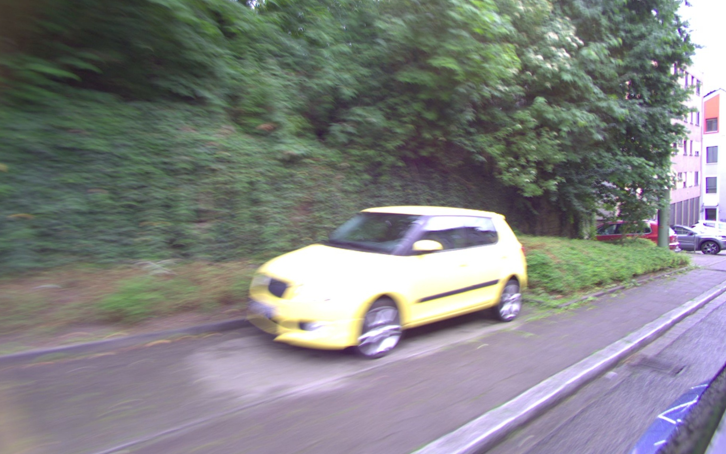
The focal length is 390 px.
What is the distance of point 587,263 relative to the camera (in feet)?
26.0

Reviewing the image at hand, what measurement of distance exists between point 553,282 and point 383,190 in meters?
3.57

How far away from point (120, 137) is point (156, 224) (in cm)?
118

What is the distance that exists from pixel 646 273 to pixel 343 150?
8179 millimetres

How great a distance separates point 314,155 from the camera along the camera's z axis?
698 cm

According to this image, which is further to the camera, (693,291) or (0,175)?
(693,291)

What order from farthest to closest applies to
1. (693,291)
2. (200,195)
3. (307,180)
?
(693,291) → (307,180) → (200,195)

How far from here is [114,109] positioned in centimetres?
524

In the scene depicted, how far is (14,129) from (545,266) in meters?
8.18

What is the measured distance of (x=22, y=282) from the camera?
14.7ft

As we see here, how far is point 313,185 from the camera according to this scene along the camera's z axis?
23.0 ft

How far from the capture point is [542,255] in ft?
24.5

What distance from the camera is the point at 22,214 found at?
4491 mm

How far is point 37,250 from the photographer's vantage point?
15.3 ft

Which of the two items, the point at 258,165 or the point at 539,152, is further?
the point at 539,152

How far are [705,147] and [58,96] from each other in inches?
2235

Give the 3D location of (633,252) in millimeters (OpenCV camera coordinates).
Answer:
(6653, 589, 9783)

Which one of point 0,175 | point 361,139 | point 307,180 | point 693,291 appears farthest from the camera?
point 693,291

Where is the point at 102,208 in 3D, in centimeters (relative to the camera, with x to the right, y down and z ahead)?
(-336, -23, 500)

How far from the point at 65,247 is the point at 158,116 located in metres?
2.03

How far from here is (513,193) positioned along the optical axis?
36.5 ft

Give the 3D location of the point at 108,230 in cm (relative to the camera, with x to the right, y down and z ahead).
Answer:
(-332, 5, 506)

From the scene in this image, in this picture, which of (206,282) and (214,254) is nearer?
(206,282)
